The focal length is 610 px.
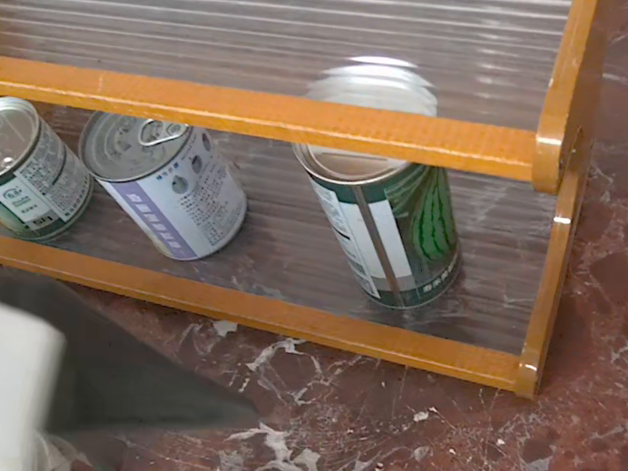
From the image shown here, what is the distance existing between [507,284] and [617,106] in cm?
16.3

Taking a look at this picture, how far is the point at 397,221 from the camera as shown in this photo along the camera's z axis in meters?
0.33

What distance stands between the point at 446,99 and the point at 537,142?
68 millimetres

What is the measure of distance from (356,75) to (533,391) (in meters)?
0.19

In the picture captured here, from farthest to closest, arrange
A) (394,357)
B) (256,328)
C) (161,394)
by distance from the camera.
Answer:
(256,328) → (394,357) → (161,394)

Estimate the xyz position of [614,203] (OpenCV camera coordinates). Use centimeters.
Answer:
(21.0, -2.2, 40.4)

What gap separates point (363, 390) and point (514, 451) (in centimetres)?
10.5

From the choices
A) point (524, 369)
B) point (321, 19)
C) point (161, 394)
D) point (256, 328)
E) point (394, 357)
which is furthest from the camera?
point (256, 328)

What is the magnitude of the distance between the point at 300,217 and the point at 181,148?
3.92 inches

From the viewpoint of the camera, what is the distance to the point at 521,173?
9.94 inches

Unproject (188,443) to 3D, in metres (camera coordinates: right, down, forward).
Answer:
(-0.080, 0.129, 0.412)

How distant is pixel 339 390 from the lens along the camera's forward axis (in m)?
0.40

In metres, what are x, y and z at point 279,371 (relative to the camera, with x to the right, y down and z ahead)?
(-0.021, 0.088, 0.419)

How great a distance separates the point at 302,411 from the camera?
1.306 ft

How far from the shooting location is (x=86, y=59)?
378 mm

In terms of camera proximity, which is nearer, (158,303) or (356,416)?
(356,416)

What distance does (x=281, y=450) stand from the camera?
0.39 metres

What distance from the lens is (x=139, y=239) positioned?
0.51 meters

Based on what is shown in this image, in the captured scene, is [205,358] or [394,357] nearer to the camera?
[394,357]

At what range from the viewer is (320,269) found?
44.5 cm

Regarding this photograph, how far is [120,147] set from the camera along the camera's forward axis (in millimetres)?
429

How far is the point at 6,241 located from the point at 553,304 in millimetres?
416

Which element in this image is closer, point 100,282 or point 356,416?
point 356,416
